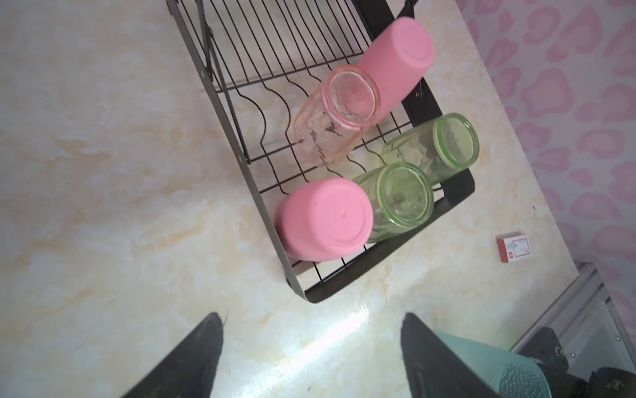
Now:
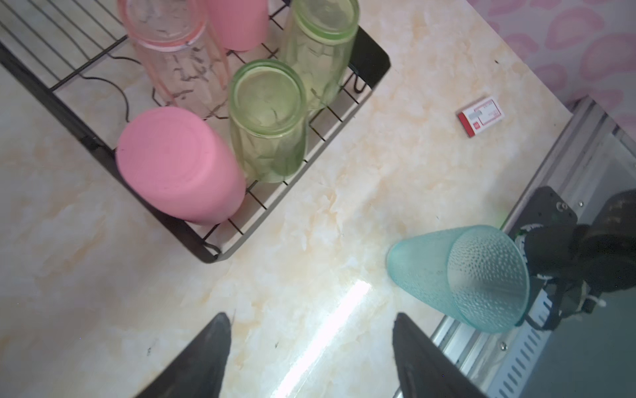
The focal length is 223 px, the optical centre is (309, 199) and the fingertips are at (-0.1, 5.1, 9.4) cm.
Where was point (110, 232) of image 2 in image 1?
[206, 228]
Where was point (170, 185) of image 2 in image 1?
[339, 244]
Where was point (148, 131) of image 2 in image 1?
[336, 196]
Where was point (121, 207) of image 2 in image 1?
[223, 209]
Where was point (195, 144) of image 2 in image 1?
[362, 219]
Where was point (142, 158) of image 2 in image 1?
[327, 215]
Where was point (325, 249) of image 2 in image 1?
[371, 314]
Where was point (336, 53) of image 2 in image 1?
[447, 172]
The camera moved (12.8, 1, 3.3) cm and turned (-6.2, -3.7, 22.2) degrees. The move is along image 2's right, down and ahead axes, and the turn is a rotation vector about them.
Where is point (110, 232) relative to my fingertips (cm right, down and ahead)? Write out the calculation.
Same point in image 1: (206, 228)
Lens distortion: small
Without the rotation = (206, 228) rotated by (6.2, 3.7, -22.2) degrees = (237, 236)
Parallax in x = 237 - 110 = 127 px
Pixels from centre = 237 - 309 = -72 px
Depth = (focal length * move right - pixels from centre * move ahead) / parallax = (223 * 12.8 - (-72) * 3.3) / 127 = (2854.4 - (-237.6)) / 127 = 3092 / 127 = 24.3 cm
Right of the camera ~ -21.8 cm
Down from the camera ~ 3.4 cm
From the fingertips = (right, down, depth) - fingertips = (-21.8, 3.4, 24.3) - (-0.1, 5.1, 9.4) = (-21.7, -1.7, 14.9) cm
Is that point where the fingertips would close? no
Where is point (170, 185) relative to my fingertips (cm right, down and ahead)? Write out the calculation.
Same point in image 1: (339, 244)
Lens distortion: small
Without the rotation = (339, 244) rotated by (6.2, 3.7, -22.2) degrees = (363, 203)
Parallax in x = 363 - 170 = 193 px
Pixels from centre = 363 - 309 = 54 px
Depth = (focal length * move right - pixels from centre * move ahead) / parallax = (223 * 12.8 - 54 * 3.3) / 193 = (2854.4 - 178.2) / 193 = 2676.2 / 193 = 13.9 cm
Right of the camera = (x - centre x) * depth / focal length = (170 - 309) * 13.9 / 223 = -8.7 cm
Down from the camera = (y - centre y) * depth / focal length = (185 - 199) * 13.9 / 223 = -0.9 cm
From the fingertips = (right, down, depth) - fingertips = (-8.7, -0.9, 13.9) - (-0.1, 5.1, 9.4) = (-8.6, -6.0, 4.5) cm
Is that point where the fingertips would close? no
